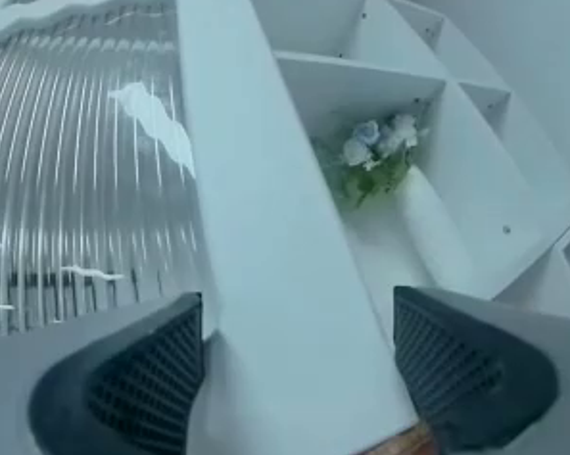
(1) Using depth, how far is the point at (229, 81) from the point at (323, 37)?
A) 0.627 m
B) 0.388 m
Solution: A)
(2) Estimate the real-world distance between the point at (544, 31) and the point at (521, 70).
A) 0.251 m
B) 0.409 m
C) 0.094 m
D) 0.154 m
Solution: D)
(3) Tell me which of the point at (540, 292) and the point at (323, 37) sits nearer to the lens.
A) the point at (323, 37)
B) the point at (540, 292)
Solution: B)
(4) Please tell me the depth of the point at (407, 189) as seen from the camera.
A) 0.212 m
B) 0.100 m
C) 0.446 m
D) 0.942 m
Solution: C)
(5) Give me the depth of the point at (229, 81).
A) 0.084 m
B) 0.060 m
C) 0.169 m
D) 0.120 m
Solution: D)
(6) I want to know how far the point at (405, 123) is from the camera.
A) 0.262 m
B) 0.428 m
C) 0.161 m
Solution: B)
